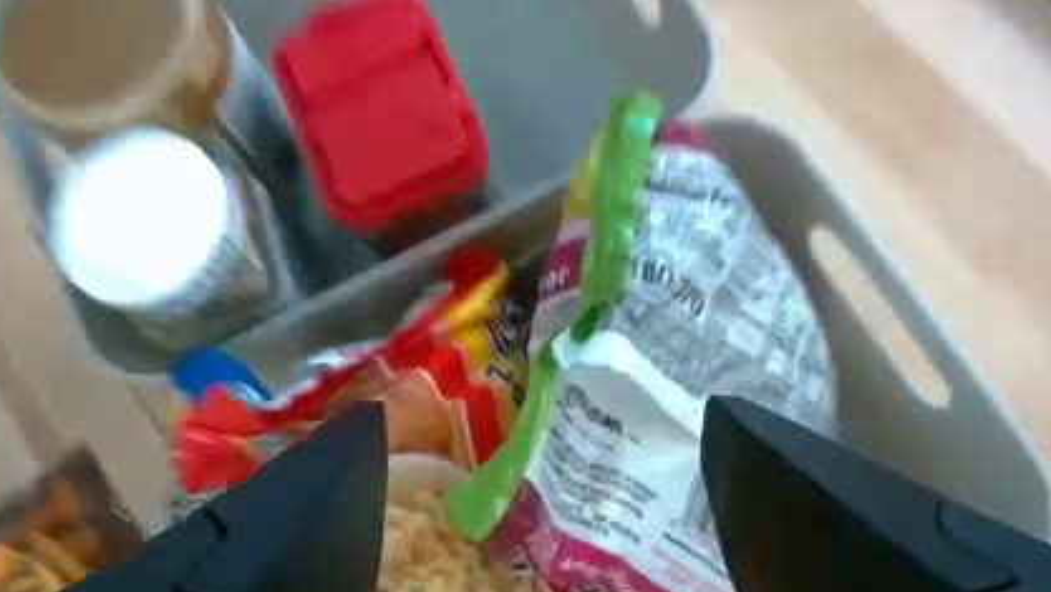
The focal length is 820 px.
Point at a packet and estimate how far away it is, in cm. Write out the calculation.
Pixel: (676, 321)
Endpoints: (595, 588), (745, 195)
Span in pixels = sqrt((745 - 595)**2 + (588 - 195)**2) = 421 px
Actual span ~ 10.0 cm
Distance from the camera = focal length * actual span / span in pixels = 820 * 10.0 / 421 = 19.5 cm
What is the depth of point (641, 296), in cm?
18.3
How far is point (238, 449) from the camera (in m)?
0.156
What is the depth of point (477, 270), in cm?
22.0
